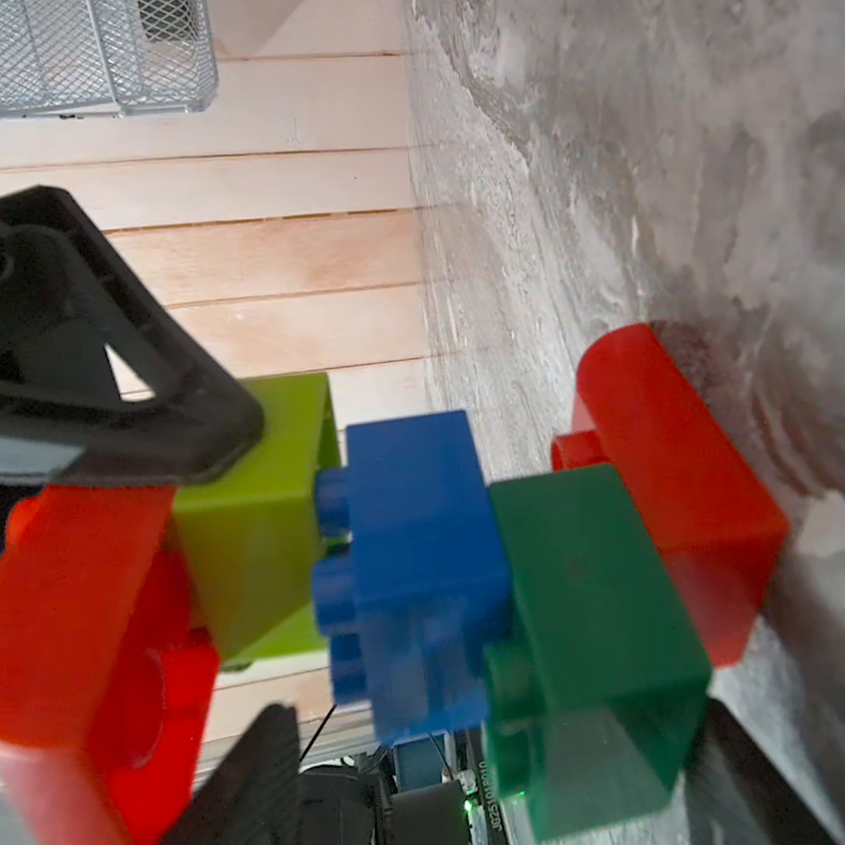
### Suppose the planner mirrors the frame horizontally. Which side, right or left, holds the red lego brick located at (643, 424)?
Left

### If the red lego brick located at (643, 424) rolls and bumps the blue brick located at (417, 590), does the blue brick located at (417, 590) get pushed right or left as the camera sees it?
Left

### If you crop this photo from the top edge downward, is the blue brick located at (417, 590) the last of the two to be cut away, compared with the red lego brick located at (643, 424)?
Yes

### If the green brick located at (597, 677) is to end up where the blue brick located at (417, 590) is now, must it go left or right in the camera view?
Left

